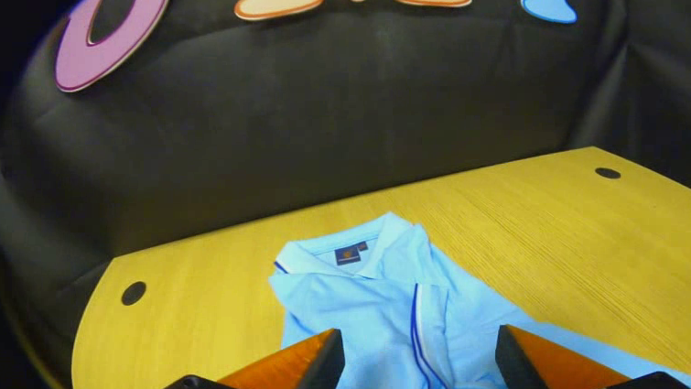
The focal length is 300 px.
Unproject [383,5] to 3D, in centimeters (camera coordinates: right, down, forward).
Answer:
(2.9, -29.4, 32.2)

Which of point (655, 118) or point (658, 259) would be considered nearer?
point (658, 259)

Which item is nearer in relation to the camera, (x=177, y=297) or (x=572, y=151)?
(x=177, y=297)

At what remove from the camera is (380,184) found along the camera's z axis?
439 millimetres

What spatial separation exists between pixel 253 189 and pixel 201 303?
194 millimetres

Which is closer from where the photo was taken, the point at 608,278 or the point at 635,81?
the point at 608,278

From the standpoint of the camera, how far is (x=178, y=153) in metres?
0.363

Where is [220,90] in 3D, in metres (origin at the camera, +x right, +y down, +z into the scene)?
(-0.173, -0.154, 0.341)

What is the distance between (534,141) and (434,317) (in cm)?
43.8

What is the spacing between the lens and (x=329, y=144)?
15.70 inches

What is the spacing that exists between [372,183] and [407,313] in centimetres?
25.7

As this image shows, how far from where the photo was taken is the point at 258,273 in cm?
30.5

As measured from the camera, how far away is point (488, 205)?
1.116ft

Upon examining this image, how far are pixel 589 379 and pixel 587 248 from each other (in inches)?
9.07

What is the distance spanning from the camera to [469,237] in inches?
11.39

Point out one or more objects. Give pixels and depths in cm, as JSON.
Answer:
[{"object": "collar", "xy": [350, 251], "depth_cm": 31.1}, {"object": "yellow wooden table", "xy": [613, 247], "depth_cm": 20.5}, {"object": "black cloth wall", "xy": [294, 111], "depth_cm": 37.1}, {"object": "sleeve", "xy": [437, 340], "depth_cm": 17.9}]

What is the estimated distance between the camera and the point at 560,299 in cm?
17.7

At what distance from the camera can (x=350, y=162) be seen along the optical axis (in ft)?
1.364
